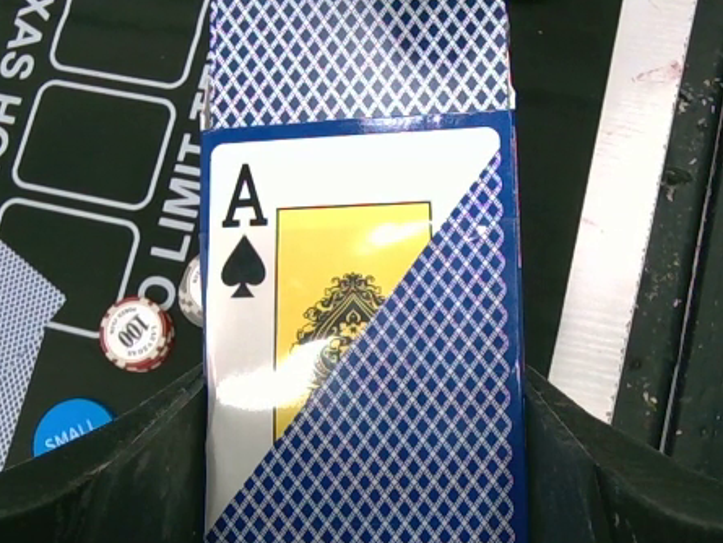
Tell me the depth offset from point 411,508 to point 82,407. Report lengths in centimeters.
It's 24.7 centimeters deeper.
Estimate how far from the lens point 371,496 is. Report lengths in centimeters.
11.9 centimeters, roughly.
Point 366,421 vs point 642,91, which is nearer the lens?
Point 366,421 sits closer.
Distance of point 679,112 from the lens in centimeters?
About 35.4 centimeters.
Find the depth of point 468,269. Report lengths in centimeters.
The depth is 12.1 centimeters.
